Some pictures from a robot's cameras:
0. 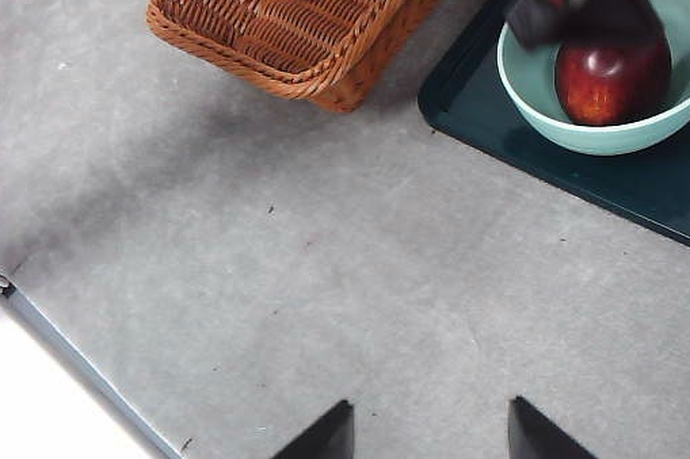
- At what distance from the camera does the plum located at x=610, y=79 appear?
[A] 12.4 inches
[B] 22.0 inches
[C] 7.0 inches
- [A] 12.4 inches
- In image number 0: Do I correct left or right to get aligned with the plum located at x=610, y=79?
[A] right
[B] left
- [A] right
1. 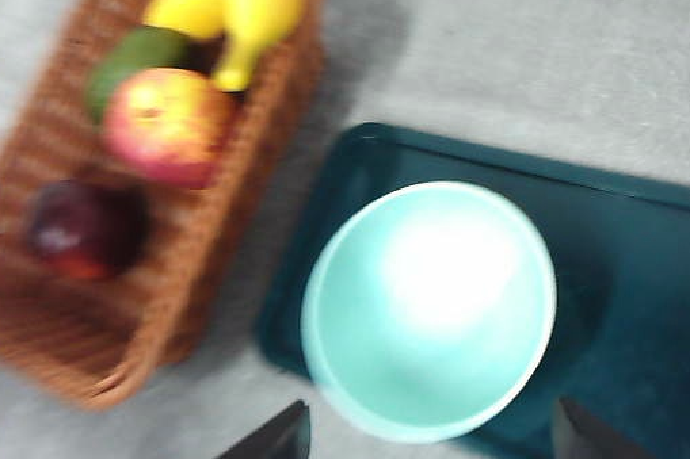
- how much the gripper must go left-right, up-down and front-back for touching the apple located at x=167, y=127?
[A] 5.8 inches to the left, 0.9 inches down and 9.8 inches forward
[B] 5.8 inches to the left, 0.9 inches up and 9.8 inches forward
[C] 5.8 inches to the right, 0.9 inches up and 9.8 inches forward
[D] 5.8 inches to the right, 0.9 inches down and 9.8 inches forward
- [B] 5.8 inches to the left, 0.9 inches up and 9.8 inches forward
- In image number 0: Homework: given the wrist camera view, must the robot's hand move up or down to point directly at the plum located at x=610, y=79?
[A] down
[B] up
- [B] up
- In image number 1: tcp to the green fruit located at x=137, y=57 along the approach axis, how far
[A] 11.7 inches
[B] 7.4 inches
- [A] 11.7 inches
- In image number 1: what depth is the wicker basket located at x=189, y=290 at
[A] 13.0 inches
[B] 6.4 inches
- [A] 13.0 inches
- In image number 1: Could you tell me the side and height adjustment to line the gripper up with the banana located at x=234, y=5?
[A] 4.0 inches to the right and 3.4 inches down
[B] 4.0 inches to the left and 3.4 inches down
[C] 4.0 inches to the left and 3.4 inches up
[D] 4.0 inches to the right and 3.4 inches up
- [C] 4.0 inches to the left and 3.4 inches up
